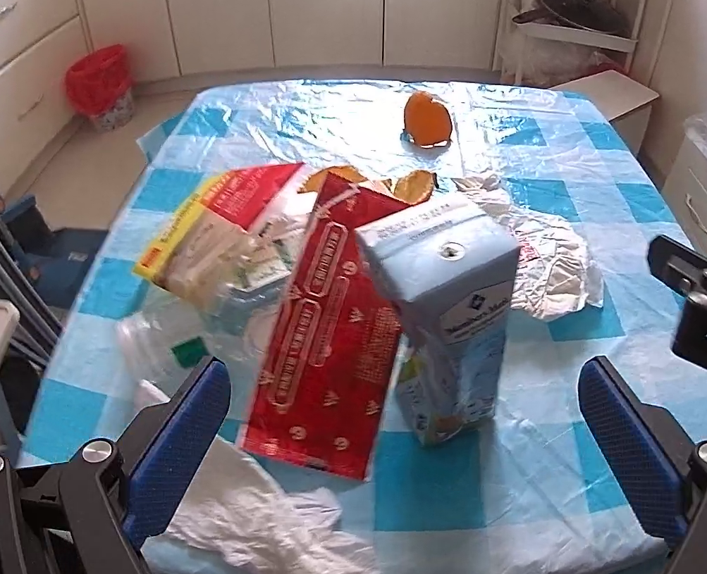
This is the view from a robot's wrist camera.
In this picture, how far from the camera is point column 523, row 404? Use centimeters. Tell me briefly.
I'd estimate 22.6 cm.
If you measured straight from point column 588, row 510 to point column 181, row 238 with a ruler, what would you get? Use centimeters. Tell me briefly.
It's about 27.9 cm.
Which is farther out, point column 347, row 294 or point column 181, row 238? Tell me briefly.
Point column 181, row 238 is more distant.
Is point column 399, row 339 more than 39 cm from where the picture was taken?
no
